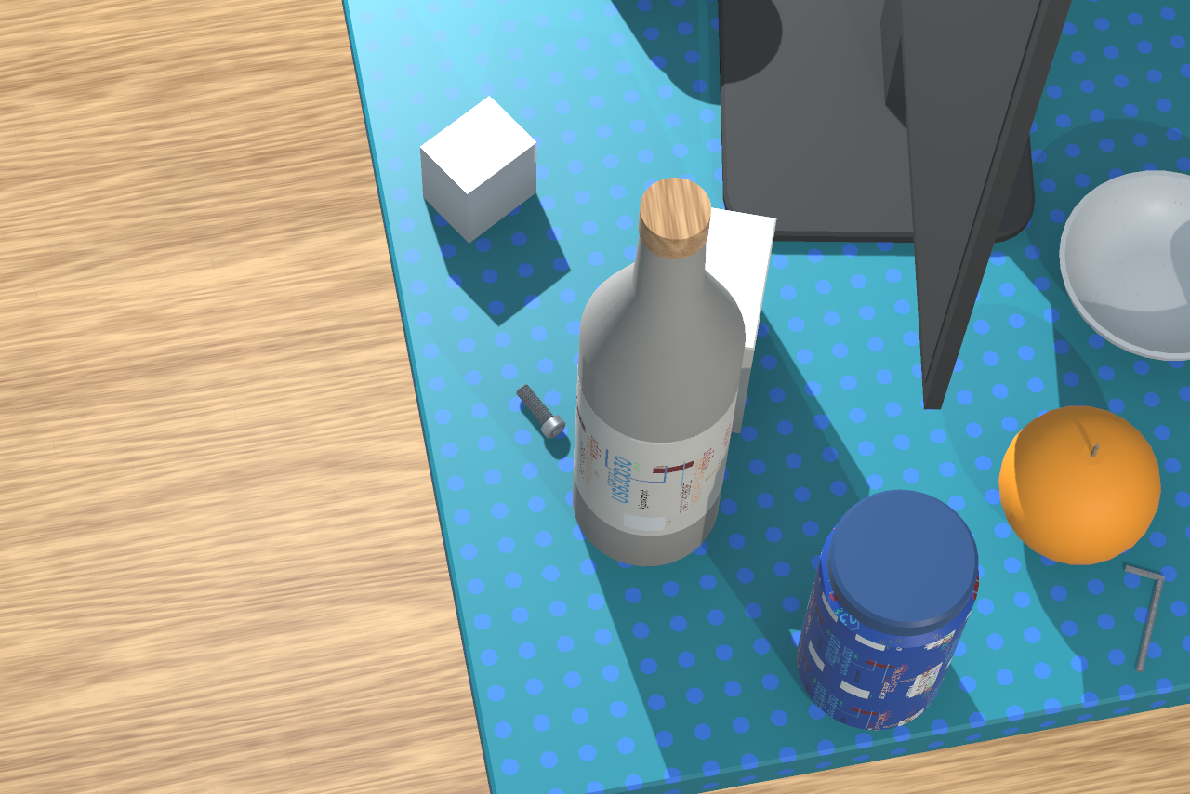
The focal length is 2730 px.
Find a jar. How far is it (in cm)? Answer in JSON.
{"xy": [887, 609], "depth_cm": 123.8}
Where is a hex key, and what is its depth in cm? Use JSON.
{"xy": [1151, 613], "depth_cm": 138.9}
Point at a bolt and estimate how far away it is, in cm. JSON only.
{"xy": [541, 413], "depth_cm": 142.3}
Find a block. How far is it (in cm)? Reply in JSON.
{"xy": [479, 169], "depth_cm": 143.6}
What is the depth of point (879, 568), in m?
1.25
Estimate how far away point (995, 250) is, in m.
1.48
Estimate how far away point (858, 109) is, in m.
1.51
